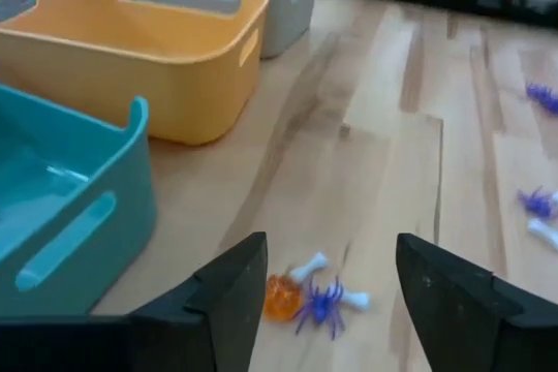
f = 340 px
Hey, the gripper's getting a bit close to the orange bin at (x=91, y=53) — which way should it scoot sideways to back off?
=> right
When the orange bin at (x=91, y=53) is moved to the small purple spider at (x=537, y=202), does it go right or left in the photo?
=> right
Is the small white bone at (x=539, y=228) past the 40 cm mark from the gripper's fingertips when measured in a straight line?
=> no
Considering only the image's vertical axis, to reach the orange bin at (x=91, y=53), which way does the small white bone need to move?
=> up
